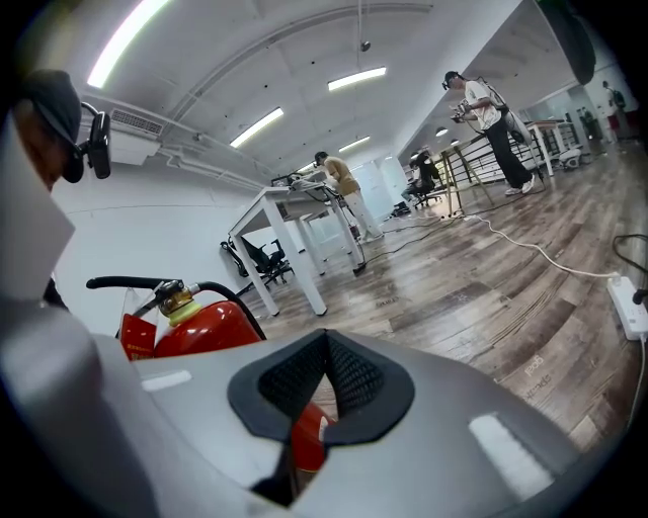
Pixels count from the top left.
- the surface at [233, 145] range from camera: 8 ft
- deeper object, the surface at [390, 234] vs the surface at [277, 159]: the surface at [277, 159]
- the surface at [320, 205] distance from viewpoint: 4 ft
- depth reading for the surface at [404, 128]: 13 ft
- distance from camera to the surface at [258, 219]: 3 ft
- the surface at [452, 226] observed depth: 4 ft
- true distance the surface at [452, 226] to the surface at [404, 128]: 16 ft
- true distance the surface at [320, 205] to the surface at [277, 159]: 17 ft
